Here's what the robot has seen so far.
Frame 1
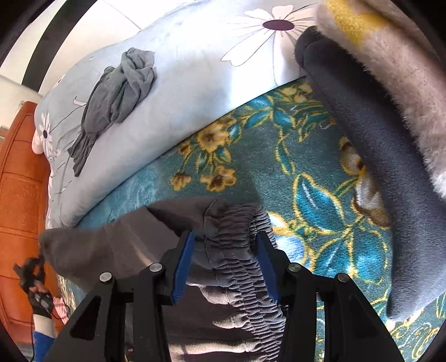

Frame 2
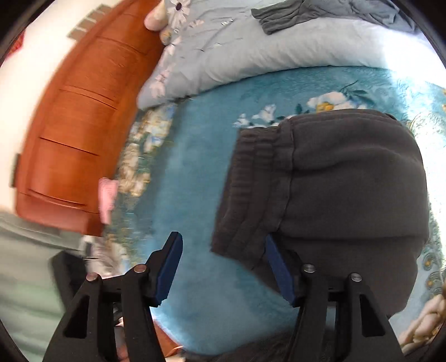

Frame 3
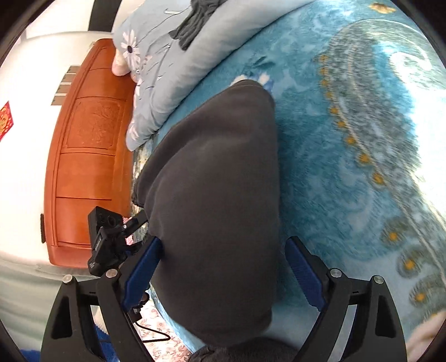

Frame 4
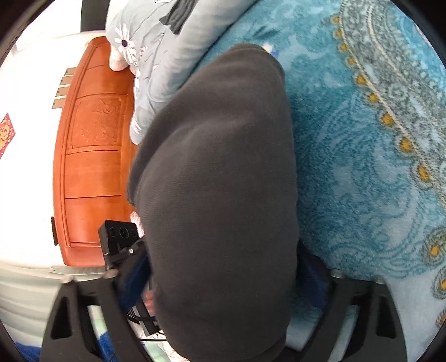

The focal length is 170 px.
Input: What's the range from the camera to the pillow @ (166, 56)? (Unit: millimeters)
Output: From where the picture was taken, the pillow @ (166, 56) is about 256 millimeters away.
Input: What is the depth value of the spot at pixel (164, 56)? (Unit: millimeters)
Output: The camera sees the spot at pixel (164, 56) at a depth of 277 millimeters.
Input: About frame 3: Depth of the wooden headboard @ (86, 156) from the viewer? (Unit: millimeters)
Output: The camera is separated from the wooden headboard @ (86, 156) by 726 millimeters.
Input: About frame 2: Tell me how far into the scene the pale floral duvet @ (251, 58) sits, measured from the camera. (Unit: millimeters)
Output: Along the camera's viewing axis, the pale floral duvet @ (251, 58) is 256 millimeters out.
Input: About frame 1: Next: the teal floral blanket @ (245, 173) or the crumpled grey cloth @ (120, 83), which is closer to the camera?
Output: Looking at the teal floral blanket @ (245, 173) and the crumpled grey cloth @ (120, 83), what sits nearer the lens is the teal floral blanket.
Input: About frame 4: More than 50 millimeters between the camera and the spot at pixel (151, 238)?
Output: yep
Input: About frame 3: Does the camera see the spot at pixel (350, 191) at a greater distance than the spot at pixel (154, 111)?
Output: nope
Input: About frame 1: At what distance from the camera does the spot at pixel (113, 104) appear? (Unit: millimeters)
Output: The spot at pixel (113, 104) lies at roughly 219 millimeters from the camera.
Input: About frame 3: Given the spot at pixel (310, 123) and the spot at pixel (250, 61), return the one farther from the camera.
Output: Comparing the spot at pixel (250, 61) and the spot at pixel (310, 123), the more distant object is the spot at pixel (250, 61).
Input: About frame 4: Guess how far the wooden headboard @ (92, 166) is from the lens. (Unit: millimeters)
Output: From the lens, the wooden headboard @ (92, 166) is about 742 millimeters away.
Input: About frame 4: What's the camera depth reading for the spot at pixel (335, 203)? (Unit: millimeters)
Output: From the lens, the spot at pixel (335, 203) is about 83 millimeters away.
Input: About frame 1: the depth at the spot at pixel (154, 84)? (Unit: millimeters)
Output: The distance between the lens and the spot at pixel (154, 84) is 224 millimeters.
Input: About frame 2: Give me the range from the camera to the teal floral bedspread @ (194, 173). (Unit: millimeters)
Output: The estimated depth of the teal floral bedspread @ (194, 173) from the camera is 345 millimeters.
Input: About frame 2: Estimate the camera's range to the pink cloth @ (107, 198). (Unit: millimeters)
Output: The distance from the camera to the pink cloth @ (107, 198) comes out to 691 millimeters.
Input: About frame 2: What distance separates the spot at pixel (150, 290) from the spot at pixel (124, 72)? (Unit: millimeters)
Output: Between the spot at pixel (150, 290) and the spot at pixel (124, 72), the distance is 1005 millimeters.
